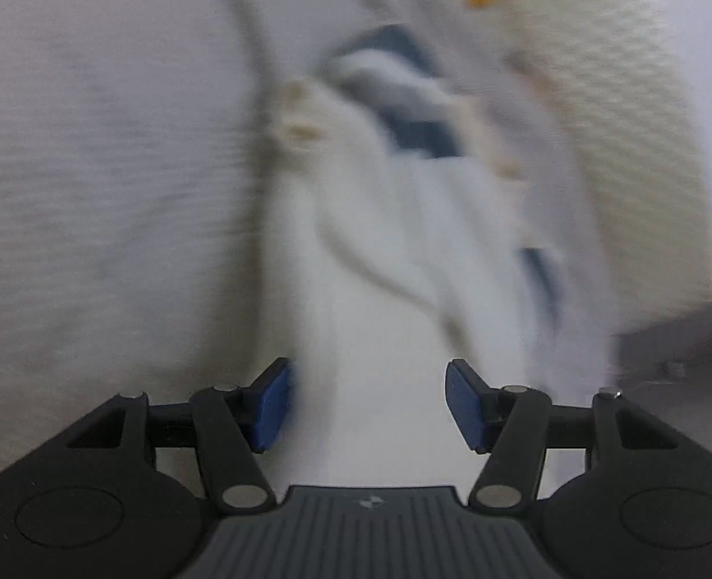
**If I drew a straight line from the grey bedsheet near column 64, row 149 to the surface at column 642, row 453, how long would it be, in cm? Number only. If it isn't there, say N/A.**
21.1

**Depth estimate for the surface at column 55, row 226, please. I need it in cm. Number only.**
13.5

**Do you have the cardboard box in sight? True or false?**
False

**For this image, determine the depth of the surface at column 637, row 323. I need it in cm. Number only.**
127.9

